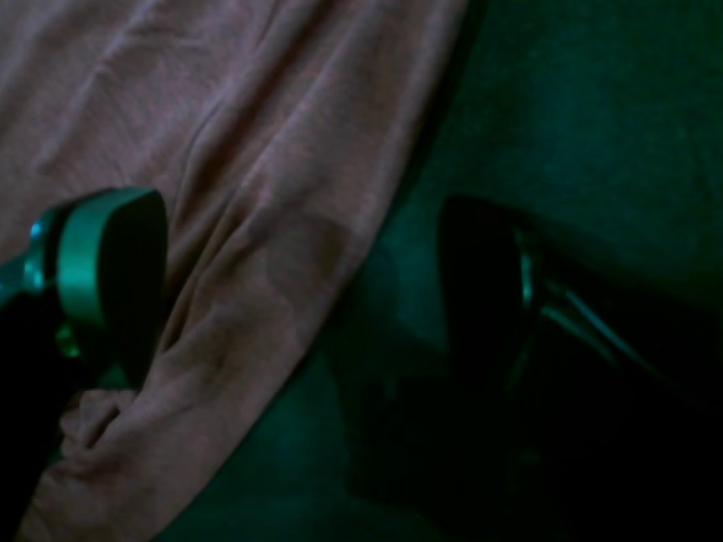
Compute the depth of the spot at pixel (233,304) in camera coordinates. [centimeters] -> I'd say 15.9 cm.
Compute the depth of the spot at pixel (323,478) in camera coordinates. [centimeters] -> I'd say 15.9 cm.
Compute the depth of the spot at pixel (232,269) in camera coordinates. [centimeters] -> I'd say 15.7 cm.
Compute the depth of the spot at pixel (261,517) in camera coordinates. [centimeters] -> I'd say 17.5 cm.
Compute the depth of the spot at pixel (417,95) in camera coordinates. [centimeters] -> I'd say 12.2 cm.
